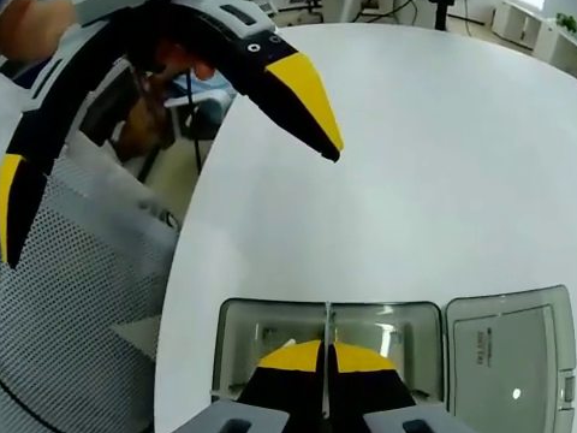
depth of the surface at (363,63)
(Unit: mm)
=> 328 millimetres from the camera.
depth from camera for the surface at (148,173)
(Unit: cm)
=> Somewhere near 144.7 centimetres.
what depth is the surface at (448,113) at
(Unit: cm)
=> It's roughly 23.9 centimetres from the lens.
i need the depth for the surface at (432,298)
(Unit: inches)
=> 5.7 inches.
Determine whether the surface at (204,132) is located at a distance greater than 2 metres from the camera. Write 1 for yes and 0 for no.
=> 0
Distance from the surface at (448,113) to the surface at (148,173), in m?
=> approx 1.635 metres
